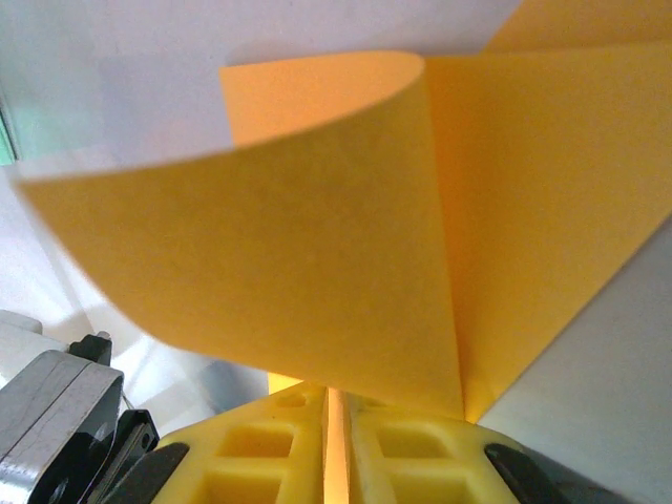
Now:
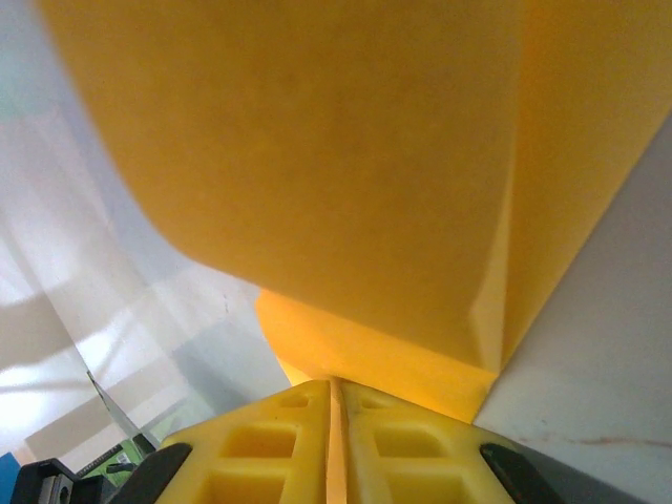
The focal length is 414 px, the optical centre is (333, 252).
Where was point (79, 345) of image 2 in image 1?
[112, 363]
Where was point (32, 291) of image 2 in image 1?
[72, 309]
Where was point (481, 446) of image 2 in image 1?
on the gripper
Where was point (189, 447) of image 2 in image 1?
on the gripper
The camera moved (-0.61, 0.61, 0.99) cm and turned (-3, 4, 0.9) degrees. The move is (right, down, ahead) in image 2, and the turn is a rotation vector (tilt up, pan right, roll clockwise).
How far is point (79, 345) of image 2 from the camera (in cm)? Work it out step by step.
Same point in image 1: (112, 363)
Lens distortion: small
With the camera's turn undone = (112, 363) rotated by (3, -4, -0.9) degrees = (78, 348)
Shift in y = 348 − 345 = 3 px, too small to triangulate
Estimated depth ≈ 56.1 cm
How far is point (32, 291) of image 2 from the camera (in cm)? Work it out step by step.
Same point in image 1: (72, 309)
Lens distortion: small
With the camera's turn undone = (72, 309) rotated by (3, -4, -0.9) degrees = (32, 294)
Shift in y = 294 − 291 = 3 px, too small to triangulate
Estimated depth ≈ 56.9 cm
